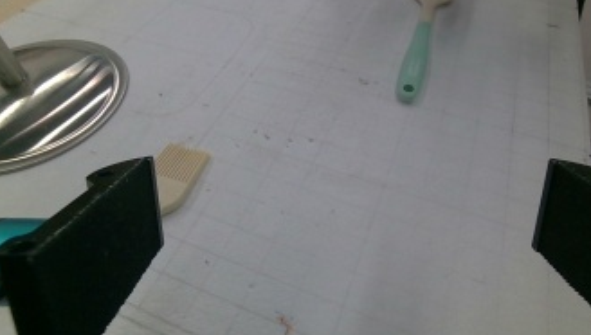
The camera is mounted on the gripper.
Which of the two, the point at column 215, row 80 or the point at column 534, row 162, is further from the camera? Reply in plain English.
Probably the point at column 215, row 80.
Which of the two, the point at column 137, row 173 or the point at column 218, row 90, is further from the camera? Reply in plain English.
Probably the point at column 218, row 90.
Which of the two, the point at column 436, row 263 or the point at column 220, row 193, is further from the camera? Reply in plain English.
Probably the point at column 220, row 193.
Give me the range from the camera to the point at column 552, row 319. In inches, please. Reply in plain English.
The camera is 7.5 in from the point at column 552, row 319.
The point at column 218, row 90 from the point at column 215, row 80, distance? In inches, please. Reply in plain English.
I get 0.5 in.
